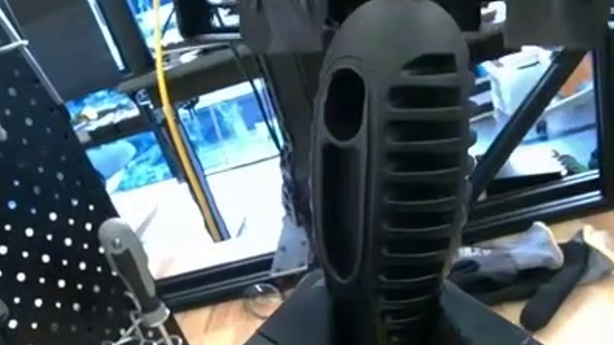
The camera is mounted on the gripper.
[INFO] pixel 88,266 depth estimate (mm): 443
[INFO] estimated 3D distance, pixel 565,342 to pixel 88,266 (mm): 433
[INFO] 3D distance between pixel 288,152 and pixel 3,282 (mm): 325
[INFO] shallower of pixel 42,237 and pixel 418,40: pixel 418,40
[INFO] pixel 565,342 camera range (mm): 434
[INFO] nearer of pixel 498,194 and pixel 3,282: pixel 3,282
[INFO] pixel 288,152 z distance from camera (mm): 601
